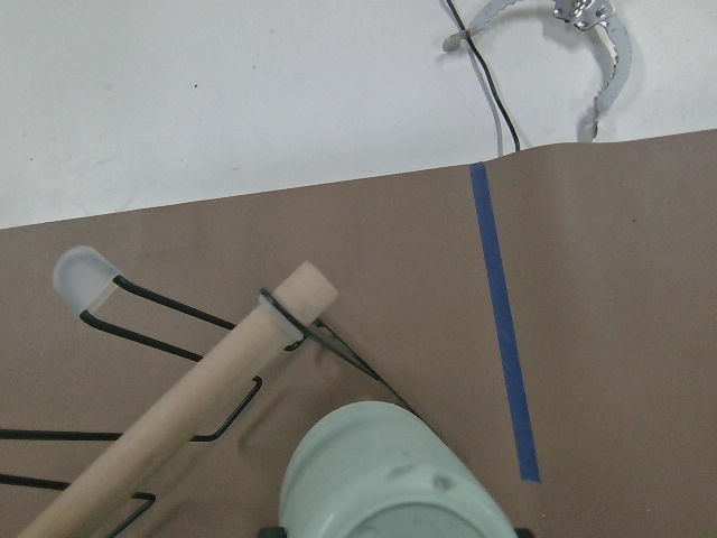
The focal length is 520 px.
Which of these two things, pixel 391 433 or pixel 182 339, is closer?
pixel 391 433

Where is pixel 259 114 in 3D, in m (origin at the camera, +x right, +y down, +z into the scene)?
(-0.095, -0.150, 0.498)

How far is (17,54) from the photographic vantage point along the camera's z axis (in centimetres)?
55.2

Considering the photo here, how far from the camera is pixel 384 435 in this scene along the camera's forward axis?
168 mm

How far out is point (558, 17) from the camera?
1.564 feet

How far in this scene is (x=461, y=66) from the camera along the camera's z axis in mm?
485

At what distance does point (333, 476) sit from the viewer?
150 millimetres

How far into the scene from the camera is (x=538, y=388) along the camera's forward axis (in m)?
0.299

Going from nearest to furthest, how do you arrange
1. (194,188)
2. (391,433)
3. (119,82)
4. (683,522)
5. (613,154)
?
(391,433) → (683,522) → (613,154) → (194,188) → (119,82)

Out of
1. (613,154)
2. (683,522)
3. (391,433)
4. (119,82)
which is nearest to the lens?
(391,433)

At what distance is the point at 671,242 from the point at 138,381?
0.338 metres

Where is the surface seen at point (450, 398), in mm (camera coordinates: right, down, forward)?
(53, 74, 303)

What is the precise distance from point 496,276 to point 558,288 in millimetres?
37

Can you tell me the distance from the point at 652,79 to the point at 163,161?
451mm

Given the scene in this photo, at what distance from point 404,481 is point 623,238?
0.245m

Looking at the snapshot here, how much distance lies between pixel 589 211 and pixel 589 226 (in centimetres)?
1.0

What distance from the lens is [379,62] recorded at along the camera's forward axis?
19.57 inches

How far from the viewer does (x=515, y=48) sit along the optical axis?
1.583ft

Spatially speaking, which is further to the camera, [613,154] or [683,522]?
[613,154]

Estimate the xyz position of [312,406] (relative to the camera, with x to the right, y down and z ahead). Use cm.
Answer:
(-2.8, 8.0, 31.0)

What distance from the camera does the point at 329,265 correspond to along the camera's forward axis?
0.334 meters

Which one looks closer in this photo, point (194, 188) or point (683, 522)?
point (683, 522)

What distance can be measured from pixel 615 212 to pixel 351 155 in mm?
236
